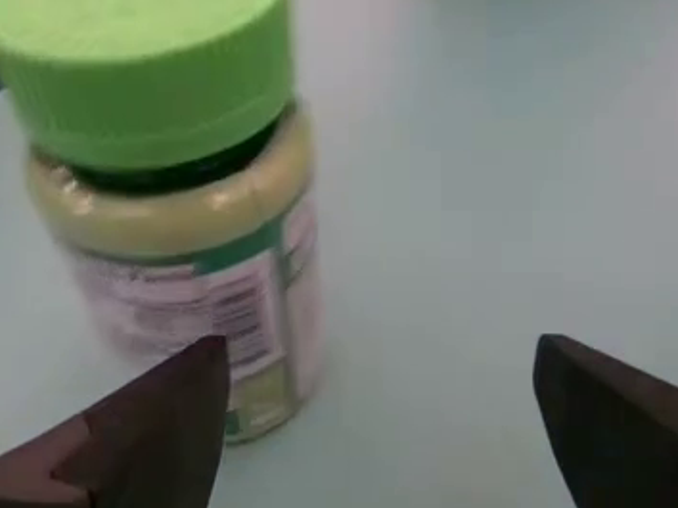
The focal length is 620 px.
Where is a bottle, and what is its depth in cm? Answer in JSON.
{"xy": [133, 22], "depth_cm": 7.8}
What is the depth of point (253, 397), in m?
0.126
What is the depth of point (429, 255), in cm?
17.6
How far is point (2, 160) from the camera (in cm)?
21.4
